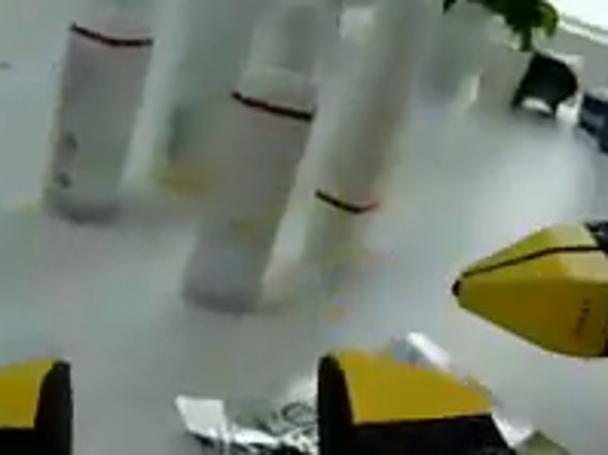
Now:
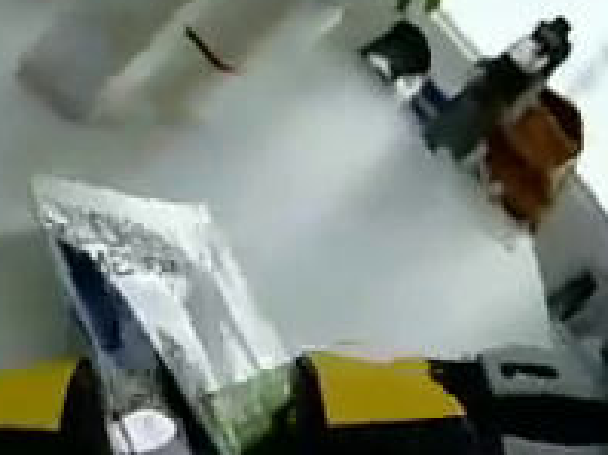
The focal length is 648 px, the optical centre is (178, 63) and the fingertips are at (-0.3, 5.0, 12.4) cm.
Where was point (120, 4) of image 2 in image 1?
[229, 214]
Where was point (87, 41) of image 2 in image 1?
[220, 253]
